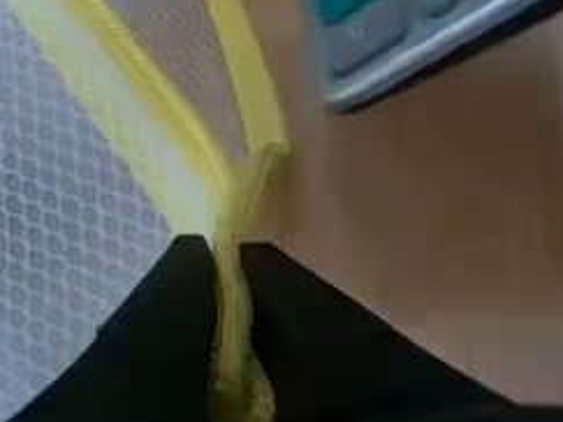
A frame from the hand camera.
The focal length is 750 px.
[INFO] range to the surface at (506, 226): 258 millimetres
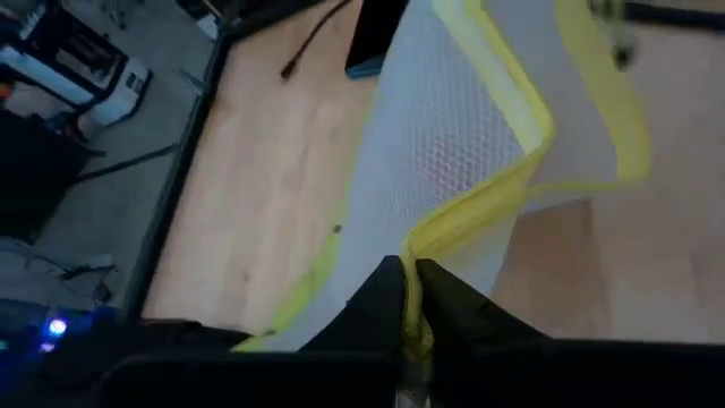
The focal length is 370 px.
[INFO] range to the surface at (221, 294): 390 millimetres
